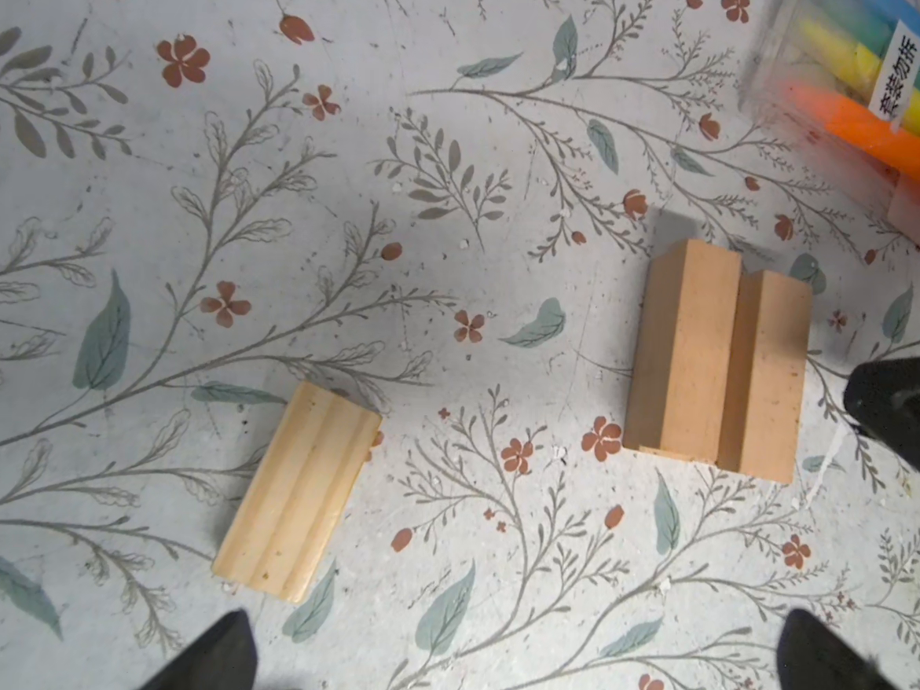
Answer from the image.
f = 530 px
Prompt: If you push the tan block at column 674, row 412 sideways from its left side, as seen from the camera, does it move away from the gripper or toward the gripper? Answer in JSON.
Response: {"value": "away from the gripper"}

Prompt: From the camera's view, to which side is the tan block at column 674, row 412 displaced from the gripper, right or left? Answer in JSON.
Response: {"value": "right"}

